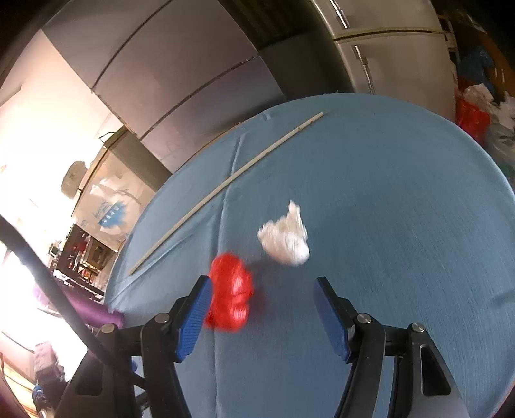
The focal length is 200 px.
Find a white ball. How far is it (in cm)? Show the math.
Pixel: (285, 240)
Opposite edges: (275, 221), (308, 258)
Span in the image = √((308 − 275)² + (258 − 221)²) = 50 px
Actual span ≈ 5.0 cm
Depth = focal length × actual span / span in the image = 200 × 5.0 / 50 = 20.0 cm
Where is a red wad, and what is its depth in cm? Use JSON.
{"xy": [231, 296], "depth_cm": 17.9}
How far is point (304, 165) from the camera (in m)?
0.284
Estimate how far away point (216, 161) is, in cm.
45.7
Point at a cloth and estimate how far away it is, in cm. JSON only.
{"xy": [386, 193], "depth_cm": 19.0}
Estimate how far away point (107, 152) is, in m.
0.708
